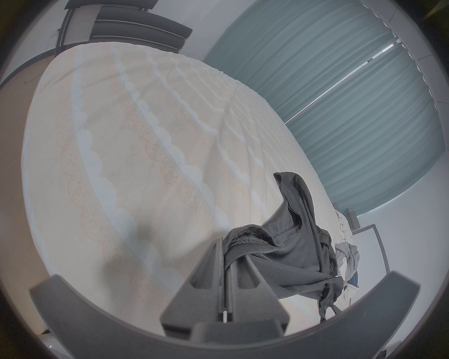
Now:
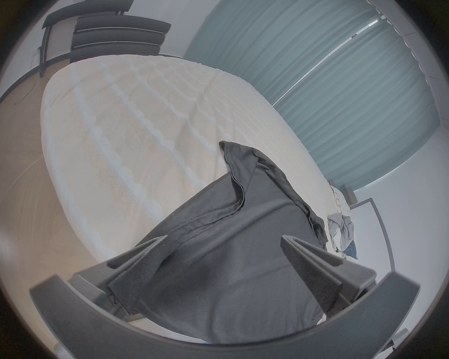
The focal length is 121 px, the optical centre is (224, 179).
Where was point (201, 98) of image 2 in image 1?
[227, 109]
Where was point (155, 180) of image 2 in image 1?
[173, 235]
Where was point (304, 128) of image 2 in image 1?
[314, 150]
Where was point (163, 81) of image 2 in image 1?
[185, 83]
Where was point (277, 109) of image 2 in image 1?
[289, 128]
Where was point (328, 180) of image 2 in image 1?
[333, 204]
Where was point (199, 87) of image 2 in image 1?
[224, 97]
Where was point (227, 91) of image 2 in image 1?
[249, 105]
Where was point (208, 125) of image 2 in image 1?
[238, 145]
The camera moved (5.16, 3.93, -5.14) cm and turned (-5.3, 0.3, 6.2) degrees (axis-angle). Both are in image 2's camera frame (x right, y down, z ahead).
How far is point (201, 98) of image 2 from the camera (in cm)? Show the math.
In image 1: (227, 109)
Lens distortion: too large to triangulate
Estimated depth ≈ 29.8 cm
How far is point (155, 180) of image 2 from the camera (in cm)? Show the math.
In image 1: (173, 235)
Lens distortion: too large to triangulate
Estimated depth ≈ 14.3 cm
